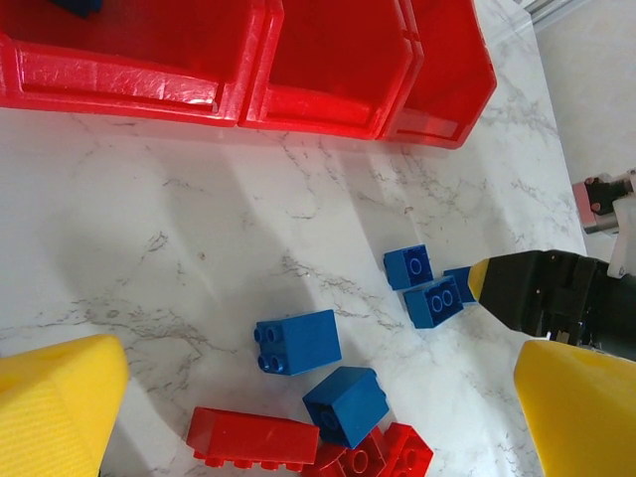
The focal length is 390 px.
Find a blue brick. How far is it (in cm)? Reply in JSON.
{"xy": [345, 404], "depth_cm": 23.4}
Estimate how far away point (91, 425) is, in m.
0.081
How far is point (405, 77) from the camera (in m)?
0.280
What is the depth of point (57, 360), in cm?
7.6
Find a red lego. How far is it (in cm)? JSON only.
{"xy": [243, 439], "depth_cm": 19.2}
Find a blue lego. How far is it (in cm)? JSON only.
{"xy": [299, 345], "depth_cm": 22.3}
